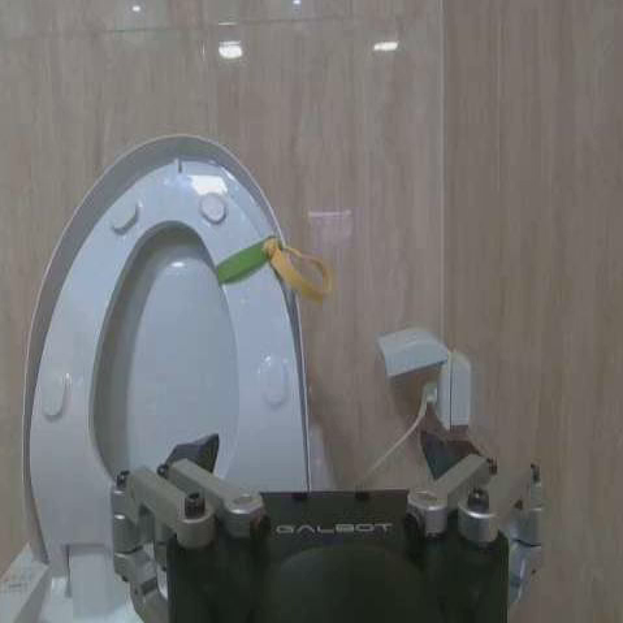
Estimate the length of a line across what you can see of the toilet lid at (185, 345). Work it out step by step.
Real size ≈ 36.3 cm
Opposite edges: (28, 352), (299, 340)
Size in pixels = √((299 - 28)² + (352 - 340)²) = 271 px
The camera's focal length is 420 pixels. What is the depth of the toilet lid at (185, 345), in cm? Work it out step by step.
Depth = focal length × real size / size in pixels = 420 × 36.3 / 271 = 56.3 cm
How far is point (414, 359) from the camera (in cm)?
73.9
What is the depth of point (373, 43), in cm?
86.2
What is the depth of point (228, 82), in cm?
86.1
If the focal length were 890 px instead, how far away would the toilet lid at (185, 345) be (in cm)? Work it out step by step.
Depth = focal length × real size / size in pixels = 890 × 36.3 / 271 = 119.2 cm
